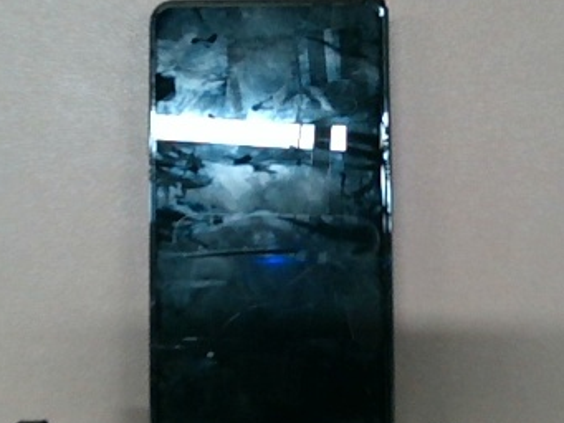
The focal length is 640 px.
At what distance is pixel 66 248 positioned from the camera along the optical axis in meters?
0.200

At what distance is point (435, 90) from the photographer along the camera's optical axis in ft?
0.662

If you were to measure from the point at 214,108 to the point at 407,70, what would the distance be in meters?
0.063

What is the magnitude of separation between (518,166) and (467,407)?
78mm

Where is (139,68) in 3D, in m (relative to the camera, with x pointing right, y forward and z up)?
(-0.045, 0.201, 0.045)

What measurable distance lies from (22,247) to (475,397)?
0.491 ft

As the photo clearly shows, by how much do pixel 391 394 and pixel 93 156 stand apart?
0.379ft

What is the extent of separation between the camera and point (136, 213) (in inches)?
7.90

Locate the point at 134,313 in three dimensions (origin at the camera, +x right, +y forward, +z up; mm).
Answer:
(-46, 200, -32)

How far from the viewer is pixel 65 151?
20.1 cm

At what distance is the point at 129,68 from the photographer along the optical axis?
20.1 centimetres

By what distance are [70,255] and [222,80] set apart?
0.073 m

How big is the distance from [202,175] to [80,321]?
62mm

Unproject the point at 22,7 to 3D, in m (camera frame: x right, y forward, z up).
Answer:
(-0.082, 0.201, 0.065)

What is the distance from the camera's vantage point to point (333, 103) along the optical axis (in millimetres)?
184

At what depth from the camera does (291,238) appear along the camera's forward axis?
0.184m

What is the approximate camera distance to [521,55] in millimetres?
202

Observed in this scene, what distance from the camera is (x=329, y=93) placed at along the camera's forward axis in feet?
0.604
